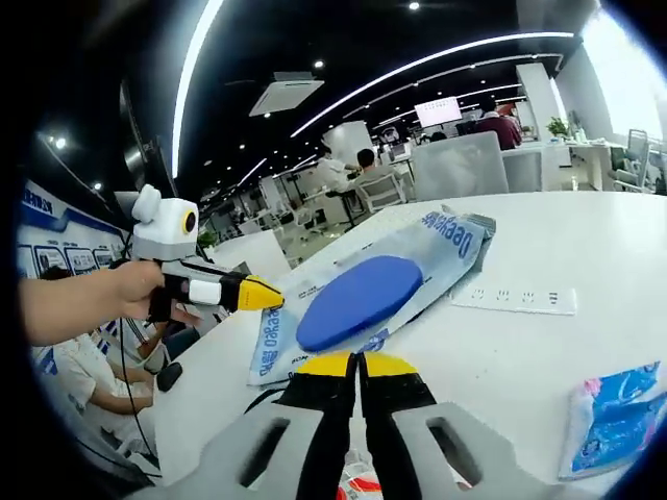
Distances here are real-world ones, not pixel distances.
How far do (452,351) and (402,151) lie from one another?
12.142 ft

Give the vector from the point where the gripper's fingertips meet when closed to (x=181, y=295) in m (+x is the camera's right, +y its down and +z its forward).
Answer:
(-0.176, -0.016, 0.037)

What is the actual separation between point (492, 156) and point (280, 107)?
11.804 ft

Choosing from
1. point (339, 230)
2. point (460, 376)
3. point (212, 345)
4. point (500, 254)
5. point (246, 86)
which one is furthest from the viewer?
point (339, 230)

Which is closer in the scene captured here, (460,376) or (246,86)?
(460,376)

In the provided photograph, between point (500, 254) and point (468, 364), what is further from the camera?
point (500, 254)

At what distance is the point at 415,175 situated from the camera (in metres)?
1.04

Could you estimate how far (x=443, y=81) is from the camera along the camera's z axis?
3.76 metres

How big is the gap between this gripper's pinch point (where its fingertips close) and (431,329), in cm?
20.0

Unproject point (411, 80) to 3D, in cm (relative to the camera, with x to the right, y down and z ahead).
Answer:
(129.7, -386.2, 369.5)

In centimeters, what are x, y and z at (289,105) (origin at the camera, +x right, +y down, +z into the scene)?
(-109.8, -256.5, 309.3)

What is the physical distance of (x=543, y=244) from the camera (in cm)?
33.2

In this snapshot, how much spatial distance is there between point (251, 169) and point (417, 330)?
615.4 cm

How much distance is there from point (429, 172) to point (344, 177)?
2670 millimetres

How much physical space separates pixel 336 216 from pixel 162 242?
4344mm

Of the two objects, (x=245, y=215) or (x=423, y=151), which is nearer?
(x=423, y=151)

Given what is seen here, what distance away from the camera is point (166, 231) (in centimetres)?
16.0

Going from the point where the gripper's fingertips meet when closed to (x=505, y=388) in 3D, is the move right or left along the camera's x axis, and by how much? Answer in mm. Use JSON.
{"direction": "right", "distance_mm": 151}

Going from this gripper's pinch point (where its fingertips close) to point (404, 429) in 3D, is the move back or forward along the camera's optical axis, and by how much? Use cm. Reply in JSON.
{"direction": "back", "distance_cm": 7.6}

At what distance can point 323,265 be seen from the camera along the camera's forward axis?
674mm

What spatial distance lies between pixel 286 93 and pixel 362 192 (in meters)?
2.03

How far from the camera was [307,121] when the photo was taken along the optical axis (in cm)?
435.9

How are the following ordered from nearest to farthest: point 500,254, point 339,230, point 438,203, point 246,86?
point 500,254 < point 438,203 < point 246,86 < point 339,230

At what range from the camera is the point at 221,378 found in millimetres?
328

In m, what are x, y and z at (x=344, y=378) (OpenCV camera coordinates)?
(-0.004, 0.054, 0.086)

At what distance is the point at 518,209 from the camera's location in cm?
50.8

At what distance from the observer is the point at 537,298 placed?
9.39 inches
